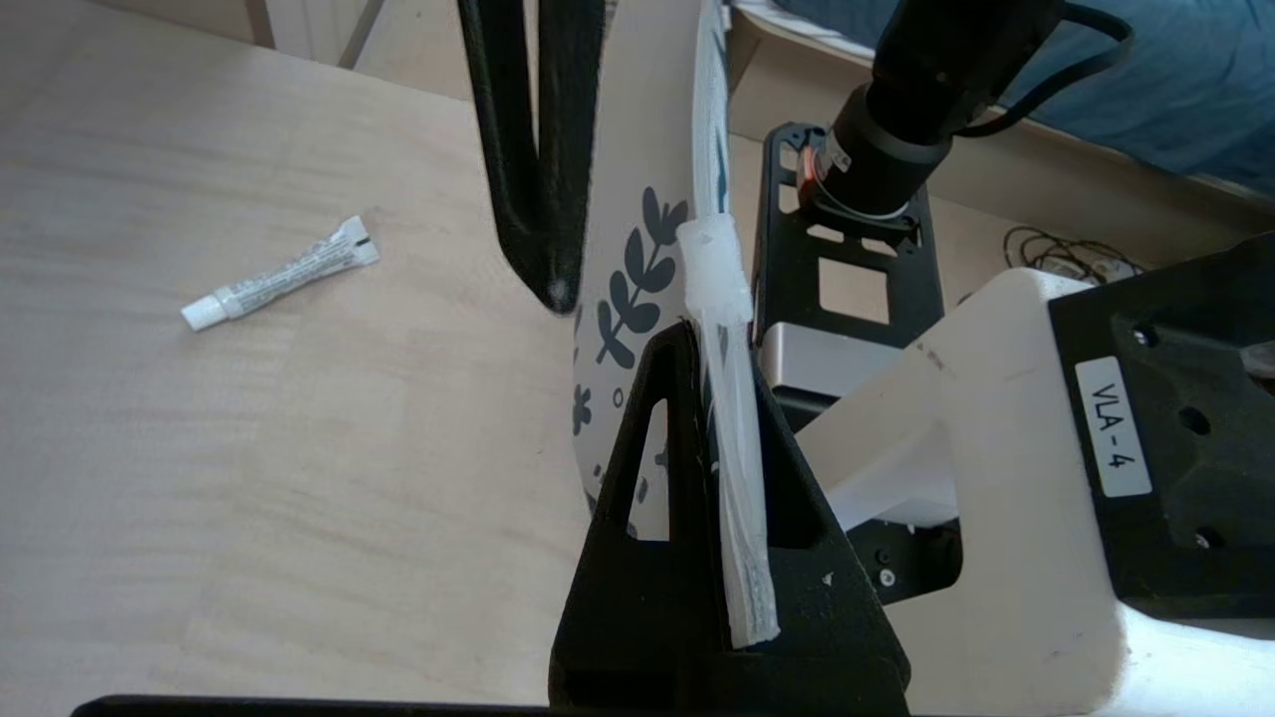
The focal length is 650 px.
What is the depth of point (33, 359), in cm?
22.5
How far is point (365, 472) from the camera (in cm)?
23.8
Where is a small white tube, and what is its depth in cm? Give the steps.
Pixel: (343, 252)
Edges: (190, 326), (369, 236)
Apparent size = sqrt((369 - 190)^2 + (326 - 236)^2) = 200 px
Real size ≈ 7.5 cm
Depth = focal length * real size / apparent size = 650 * 7.5 / 200 = 24.4 cm
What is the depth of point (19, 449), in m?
0.212
